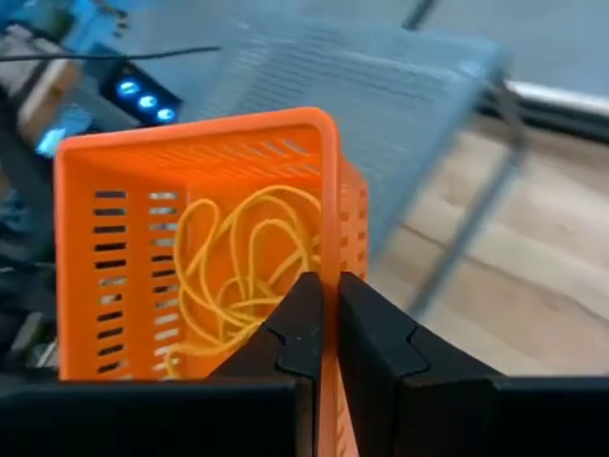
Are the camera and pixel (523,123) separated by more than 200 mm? Yes.
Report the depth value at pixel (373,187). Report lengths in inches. 11.6 in.
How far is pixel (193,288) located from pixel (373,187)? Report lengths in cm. 16.5 cm.
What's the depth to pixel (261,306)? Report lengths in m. 0.152 m.
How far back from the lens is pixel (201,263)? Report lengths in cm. 16.5 cm.
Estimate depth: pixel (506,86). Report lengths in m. 0.315 m.
